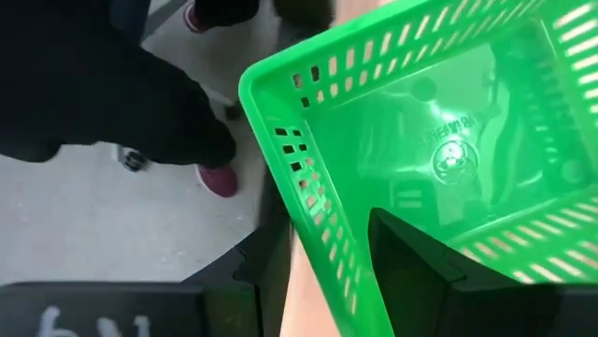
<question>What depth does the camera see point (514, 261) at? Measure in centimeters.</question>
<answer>15.1 centimeters.</answer>
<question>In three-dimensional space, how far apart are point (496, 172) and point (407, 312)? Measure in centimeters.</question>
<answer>12.0 centimeters.</answer>
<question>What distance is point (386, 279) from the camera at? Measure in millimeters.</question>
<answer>89 millimeters.</answer>
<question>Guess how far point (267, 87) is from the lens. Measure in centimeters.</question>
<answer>10.9 centimeters.</answer>
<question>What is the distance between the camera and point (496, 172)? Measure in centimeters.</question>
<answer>16.0 centimeters.</answer>
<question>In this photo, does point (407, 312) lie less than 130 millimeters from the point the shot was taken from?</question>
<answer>Yes.</answer>
